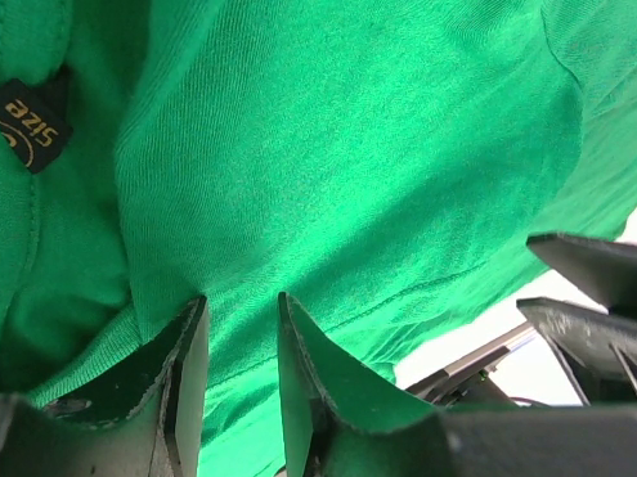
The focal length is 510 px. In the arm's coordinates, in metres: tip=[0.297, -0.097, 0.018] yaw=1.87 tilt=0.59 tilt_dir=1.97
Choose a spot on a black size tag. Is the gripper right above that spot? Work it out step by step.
Black size tag: at (28, 124)
Where the gripper would land: (231, 296)
Error right in the picture ≈ -0.038 m
Error up in the picture ≈ 0.078 m
Picture right, in the arm's axes = (cos(yaw), sin(yaw)) = (cos(1.87), sin(1.87)) = (-0.295, 0.956)
Picture up, in the arm's axes = (-sin(yaw), cos(yaw)) = (-0.956, -0.295)
Move = error right × picture right + error up × picture up = -0.038 × (-0.295, 0.956) + 0.078 × (-0.956, -0.295) = (-0.063, -0.059) m
Target = tip + move = (0.297, -0.097) + (-0.063, -0.059) = (0.234, -0.156) m
Distance to move = √((-0.063)² + (-0.059)²) = 0.086 m
Lined up (within 0.02 m)? 0.086 ≥ 0.02, so no
